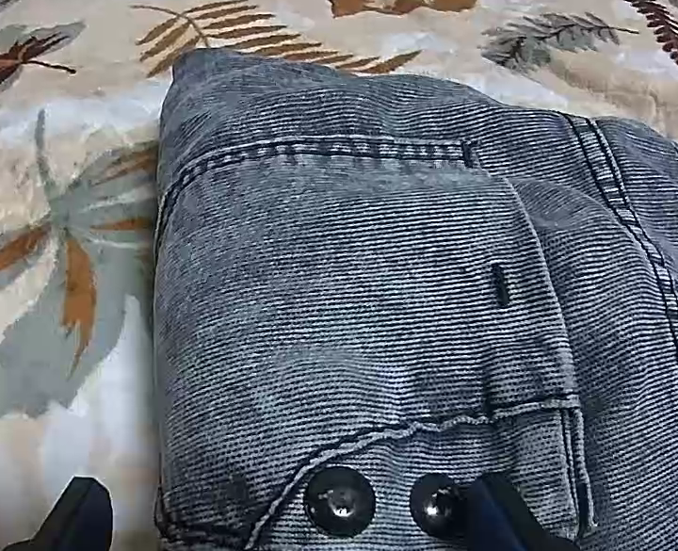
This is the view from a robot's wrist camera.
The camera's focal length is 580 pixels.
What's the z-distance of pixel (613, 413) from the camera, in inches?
4.8 inches

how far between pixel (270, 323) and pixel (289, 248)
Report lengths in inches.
0.8 inches

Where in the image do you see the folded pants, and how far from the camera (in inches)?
(428, 346), 4.9 inches

